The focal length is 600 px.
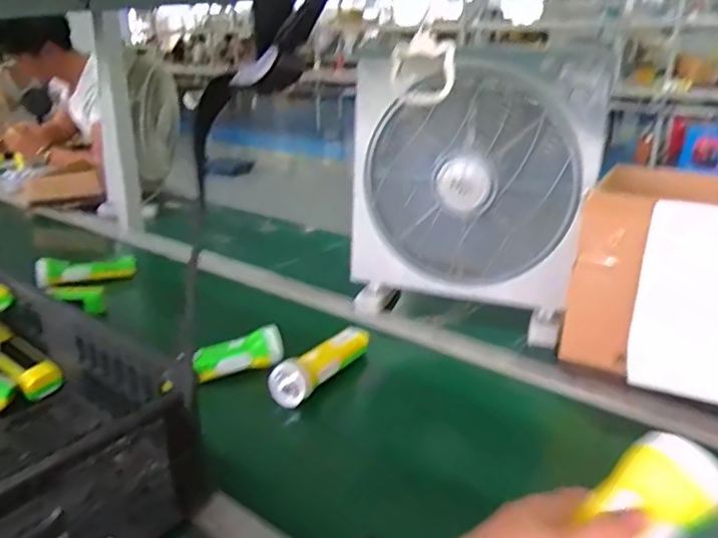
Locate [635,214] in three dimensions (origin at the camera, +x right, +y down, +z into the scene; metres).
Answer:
(0.334, -0.066, 0.721)

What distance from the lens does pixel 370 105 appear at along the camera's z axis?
92.2 centimetres

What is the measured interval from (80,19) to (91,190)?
2.057 feet

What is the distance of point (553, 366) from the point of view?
34.03 inches

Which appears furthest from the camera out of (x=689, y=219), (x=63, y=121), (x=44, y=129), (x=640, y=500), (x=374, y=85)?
(x=63, y=121)

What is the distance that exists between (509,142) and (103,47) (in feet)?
2.784

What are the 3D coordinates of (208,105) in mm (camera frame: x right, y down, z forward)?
(-80, -86, 314)

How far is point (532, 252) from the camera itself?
909 millimetres

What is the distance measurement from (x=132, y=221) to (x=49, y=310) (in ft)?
2.607

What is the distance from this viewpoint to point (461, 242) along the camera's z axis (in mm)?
939

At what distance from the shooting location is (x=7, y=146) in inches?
75.98

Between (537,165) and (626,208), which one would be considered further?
(537,165)

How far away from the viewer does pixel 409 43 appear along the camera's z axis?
0.869 metres

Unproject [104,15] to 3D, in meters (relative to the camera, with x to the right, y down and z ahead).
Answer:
(-0.506, -0.504, 1.189)

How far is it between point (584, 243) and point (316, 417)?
419 mm

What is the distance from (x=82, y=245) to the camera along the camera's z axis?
156.7 centimetres

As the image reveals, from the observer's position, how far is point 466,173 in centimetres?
90.6

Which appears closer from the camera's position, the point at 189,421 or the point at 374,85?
the point at 189,421

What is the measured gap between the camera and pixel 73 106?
1930 millimetres

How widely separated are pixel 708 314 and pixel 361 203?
0.530 metres

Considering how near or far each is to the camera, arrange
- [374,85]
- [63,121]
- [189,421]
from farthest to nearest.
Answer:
[63,121]
[374,85]
[189,421]

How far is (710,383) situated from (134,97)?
4.722ft
